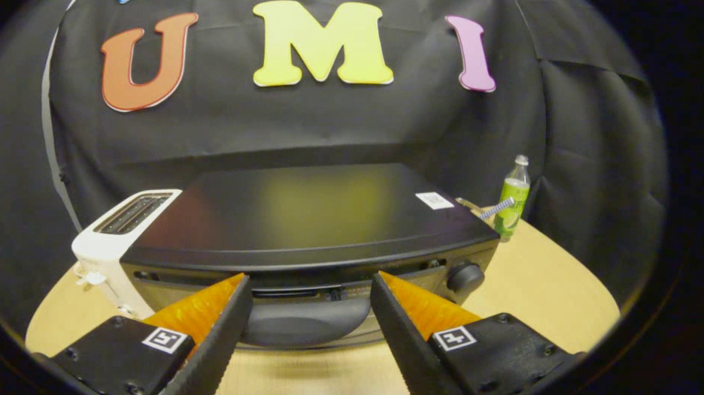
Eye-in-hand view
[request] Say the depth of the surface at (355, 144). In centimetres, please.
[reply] Approximately 54.9 centimetres.
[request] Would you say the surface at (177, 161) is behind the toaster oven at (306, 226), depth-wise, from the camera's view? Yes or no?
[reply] Yes.
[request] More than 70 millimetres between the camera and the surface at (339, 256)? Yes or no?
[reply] Yes.
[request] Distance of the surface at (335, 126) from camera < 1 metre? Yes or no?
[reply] Yes.
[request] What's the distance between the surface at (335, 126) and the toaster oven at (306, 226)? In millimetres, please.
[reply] Approximately 404 millimetres.
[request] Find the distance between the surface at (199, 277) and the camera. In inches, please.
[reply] Approximately 5.2 inches.
